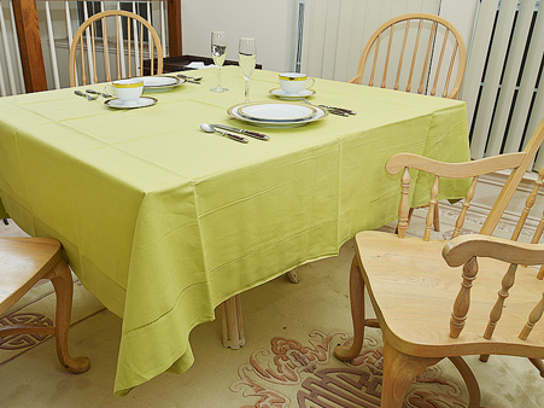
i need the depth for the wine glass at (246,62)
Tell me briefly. The depth is 2.03 meters.
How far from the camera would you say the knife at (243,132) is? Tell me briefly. Roughly 1.76 meters.
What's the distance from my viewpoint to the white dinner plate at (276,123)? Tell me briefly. Roughly 1.79 meters.
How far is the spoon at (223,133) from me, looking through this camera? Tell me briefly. About 1.75 meters.
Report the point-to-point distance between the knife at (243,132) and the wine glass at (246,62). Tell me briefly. About 0.37 meters apart.
